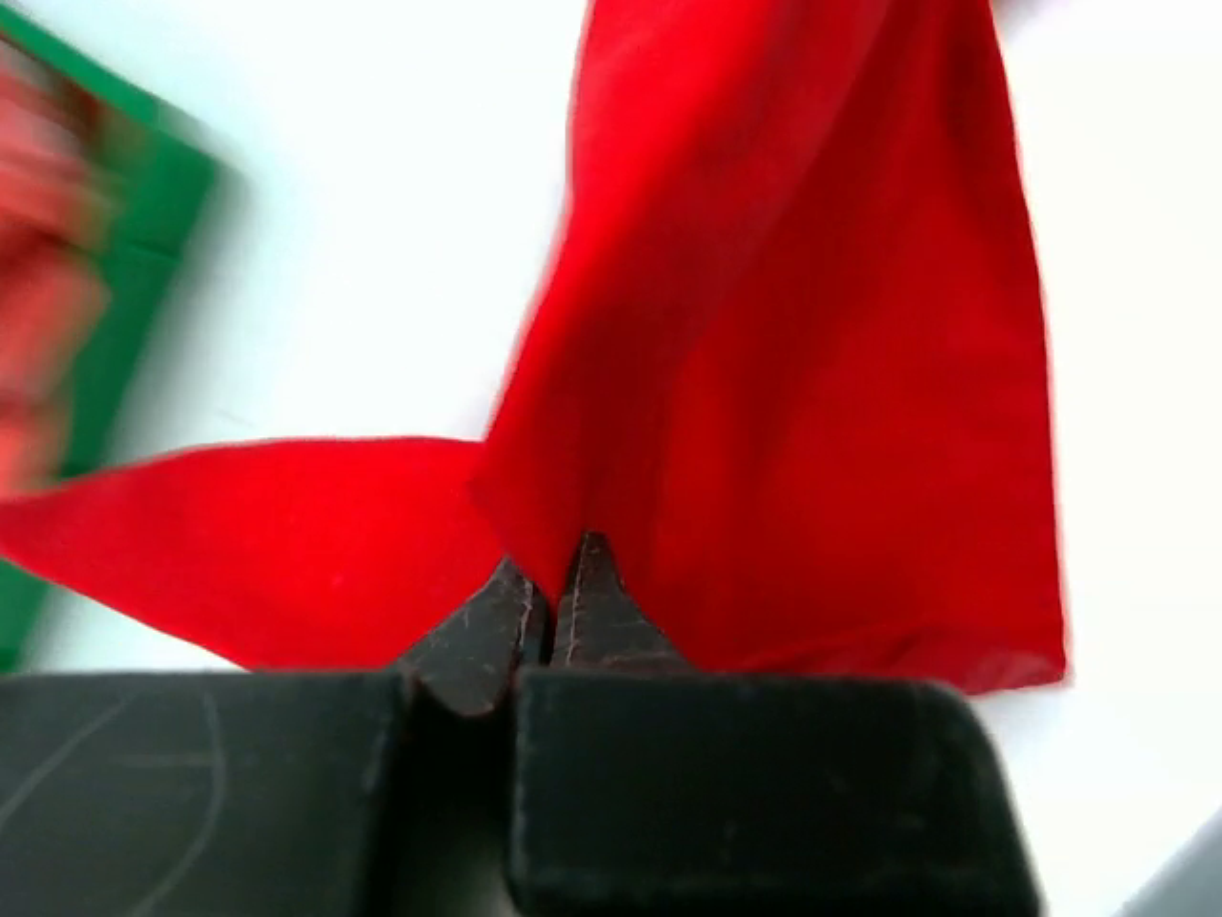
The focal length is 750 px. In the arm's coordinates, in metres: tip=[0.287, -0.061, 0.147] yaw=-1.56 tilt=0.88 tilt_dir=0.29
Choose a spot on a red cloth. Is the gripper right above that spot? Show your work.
Red cloth: pixel (778, 383)
Going straight down, the gripper lands at: (679, 503)
Gap right in the image ≈ 0.029 m
Gap up in the image ≈ 0.039 m
Image right, in the arm's axes = (cos(yaw), sin(yaw)) = (cos(-1.56), sin(-1.56)) = (0.011, -1.000)
Image up, in the arm's axes = (-sin(yaw), cos(yaw)) = (1.000, 0.011)
Move = gap right × image right + gap up × image up = 0.029 × (0.011, -1.000) + 0.039 × (1.000, 0.011) = (0.039, -0.029) m
Target = tip + move = (0.287, -0.061) + (0.039, -0.029) = (0.326, -0.090) m
Length of the move = √(0.039² + (-0.029)²) = 0.049 m
Lined up (within 0.02 m)? 0.049 ≥ 0.02, so no
